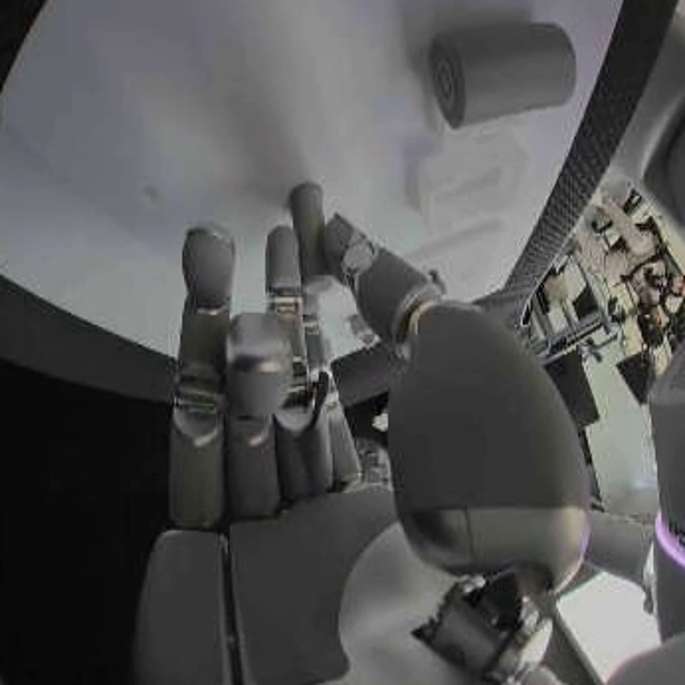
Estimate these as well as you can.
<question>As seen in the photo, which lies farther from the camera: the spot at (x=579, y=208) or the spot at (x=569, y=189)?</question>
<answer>the spot at (x=579, y=208)</answer>
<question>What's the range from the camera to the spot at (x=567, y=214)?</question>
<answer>21.7 cm</answer>
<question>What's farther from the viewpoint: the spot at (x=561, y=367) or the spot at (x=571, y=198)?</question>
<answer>the spot at (x=561, y=367)</answer>
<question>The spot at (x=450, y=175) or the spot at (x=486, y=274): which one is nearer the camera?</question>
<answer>the spot at (x=450, y=175)</answer>
